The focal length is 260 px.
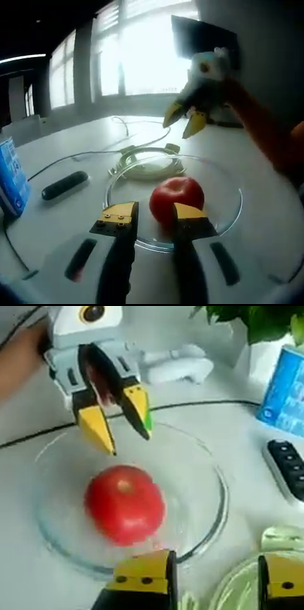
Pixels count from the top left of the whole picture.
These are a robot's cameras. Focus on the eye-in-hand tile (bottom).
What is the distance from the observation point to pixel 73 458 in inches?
12.34

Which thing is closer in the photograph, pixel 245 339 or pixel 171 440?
pixel 171 440

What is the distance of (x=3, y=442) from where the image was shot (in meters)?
0.321

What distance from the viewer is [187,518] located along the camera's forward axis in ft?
0.866

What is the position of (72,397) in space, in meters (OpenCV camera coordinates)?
(-0.078, -0.054, 0.237)

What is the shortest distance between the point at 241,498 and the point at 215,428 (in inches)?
5.37

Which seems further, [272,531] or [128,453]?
[128,453]

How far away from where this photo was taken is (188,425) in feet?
1.263

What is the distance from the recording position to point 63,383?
0.240m

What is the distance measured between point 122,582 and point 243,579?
0.520 ft

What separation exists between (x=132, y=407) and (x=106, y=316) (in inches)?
3.88

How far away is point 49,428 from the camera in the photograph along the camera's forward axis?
1.152 feet

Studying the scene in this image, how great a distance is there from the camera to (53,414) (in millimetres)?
375

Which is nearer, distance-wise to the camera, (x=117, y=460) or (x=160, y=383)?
(x=117, y=460)

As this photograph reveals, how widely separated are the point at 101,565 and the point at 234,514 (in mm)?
150

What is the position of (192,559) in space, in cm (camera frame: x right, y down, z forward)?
(3.4, 9.5, 23.0)

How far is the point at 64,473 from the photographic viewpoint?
295 millimetres
